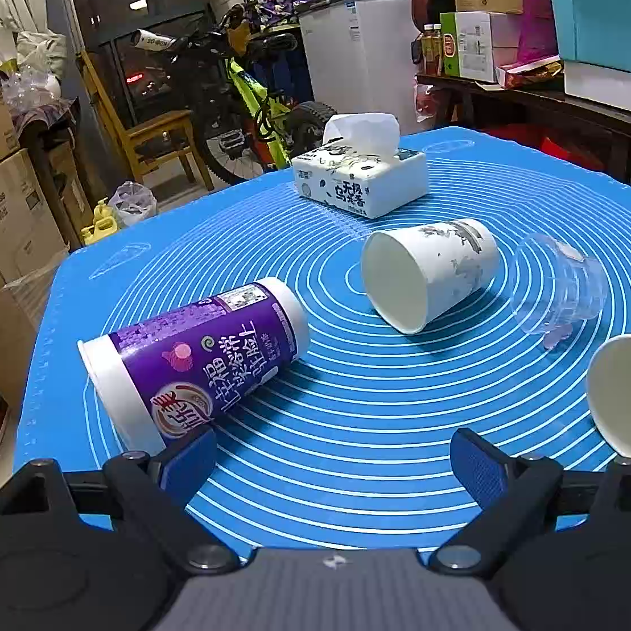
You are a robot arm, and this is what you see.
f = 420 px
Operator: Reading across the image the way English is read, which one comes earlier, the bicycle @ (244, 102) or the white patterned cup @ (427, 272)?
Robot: the bicycle
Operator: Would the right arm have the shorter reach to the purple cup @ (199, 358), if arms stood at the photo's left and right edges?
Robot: no
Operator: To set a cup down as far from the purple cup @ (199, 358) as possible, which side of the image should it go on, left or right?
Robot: right
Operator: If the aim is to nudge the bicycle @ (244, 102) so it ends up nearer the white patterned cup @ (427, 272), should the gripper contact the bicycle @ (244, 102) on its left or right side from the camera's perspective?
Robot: left
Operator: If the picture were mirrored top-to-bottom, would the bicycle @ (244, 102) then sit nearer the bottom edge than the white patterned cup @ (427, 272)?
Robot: yes
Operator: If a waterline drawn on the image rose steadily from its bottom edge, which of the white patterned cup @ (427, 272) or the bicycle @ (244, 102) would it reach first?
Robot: the white patterned cup
